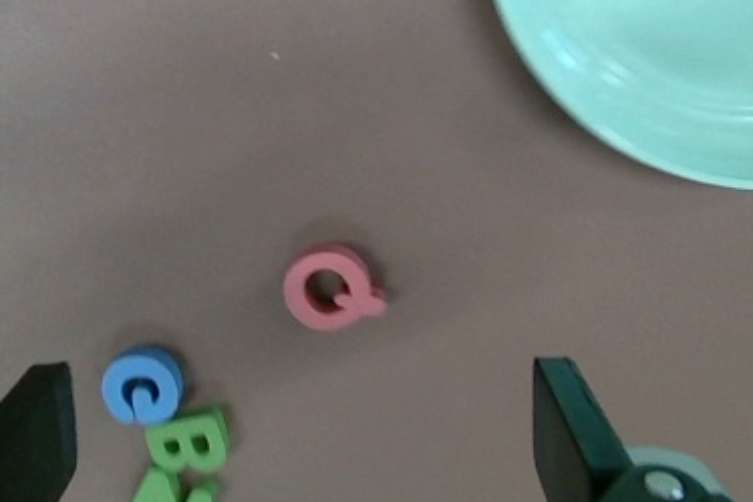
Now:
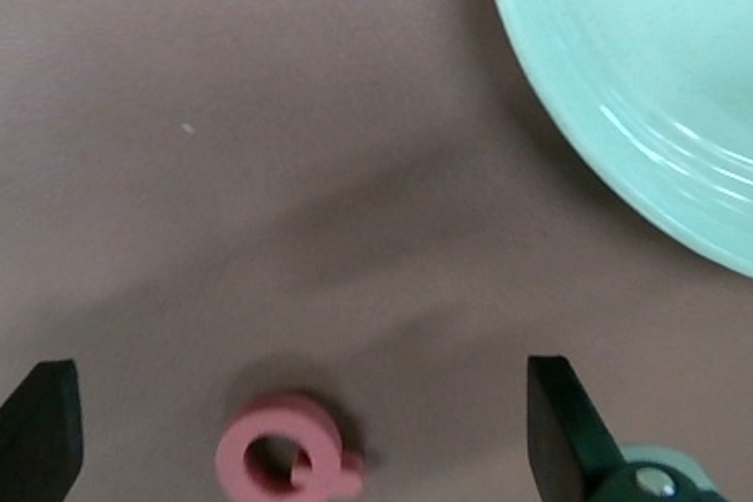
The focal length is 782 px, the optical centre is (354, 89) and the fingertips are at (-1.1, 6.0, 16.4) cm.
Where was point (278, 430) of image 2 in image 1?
[328, 267]
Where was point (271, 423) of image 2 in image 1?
[323, 262]
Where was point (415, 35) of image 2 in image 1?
out of view
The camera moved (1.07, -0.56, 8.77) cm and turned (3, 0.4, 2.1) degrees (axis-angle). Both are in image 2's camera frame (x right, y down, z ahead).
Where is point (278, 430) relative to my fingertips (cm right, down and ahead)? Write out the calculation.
Same point in image 1: (328, 267)
Lens distortion: small
With the camera's turn undone = (328, 267) rotated by (-3, -0.4, -2.1) degrees = (330, 312)
Parallax in y = 312 - 430 = -118 px
Pixels from centre = 312 - 89 = 223 px
Depth = (focal length * move down - pixels from centre * move ahead) / parallax = (782 * (-0.56) - 223 * 8.77) / (-118) = (-437.92 - 1955.71) / (-118) = -2393.63 / (-118) = 20.3 cm
Right of the camera = (x - centre x) * depth / focal length = (278 - 354) * 20.3 / 782 = -2.0 cm
Down from the camera = (y - centre y) * depth / focal length = (430 - 89) * 20.3 / 782 = 8.9 cm
Offset = (right, down, depth) - fingertips = (-2.0, 8.9, 20.3) - (-1.1, 6.0, 16.4) = (-0.9, 2.9, 3.9) cm
Between the fingers? no
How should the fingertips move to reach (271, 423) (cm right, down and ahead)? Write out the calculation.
Same point in image 1: (323, 262)
Lens distortion: small
With the camera's turn undone = (323, 262) rotated by (-3, -0.4, -2.1) degrees = (324, 307)
Parallax in y = 307 - 423 = -116 px
Pixels from centre = 307 - 89 = 218 px
Depth = (focal length * move down - pixels from centre * move ahead) / parallax = (782 * (-0.56) - 218 * 8.77) / (-116) = (-437.92 - 1911.86) / (-116) = -2349.78 / (-116) = 20.3 cm
Right of the camera = (x - centre x) * depth / focal length = (271 - 354) * 20.3 / 782 = -2.2 cm
Down from the camera = (y - centre y) * depth / focal length = (423 - 89) * 20.3 / 782 = 8.7 cm
Offset = (right, down, depth) - fingertips = (-2.2, 8.7, 20.3) - (-1.1, 6.0, 16.4) = (-1.1, 2.7, 3.9) cm
Between the fingers? no
